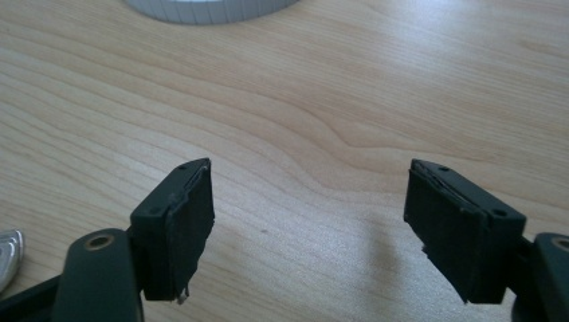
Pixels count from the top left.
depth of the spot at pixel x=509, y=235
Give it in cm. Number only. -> 6.2
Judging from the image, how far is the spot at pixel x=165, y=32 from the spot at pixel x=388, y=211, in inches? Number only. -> 6.7
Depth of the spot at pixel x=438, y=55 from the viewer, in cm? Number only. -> 16.7
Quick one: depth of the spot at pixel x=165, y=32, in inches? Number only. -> 7.3
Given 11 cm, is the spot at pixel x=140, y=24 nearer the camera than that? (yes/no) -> No.
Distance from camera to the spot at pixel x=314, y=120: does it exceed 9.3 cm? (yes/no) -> Yes.
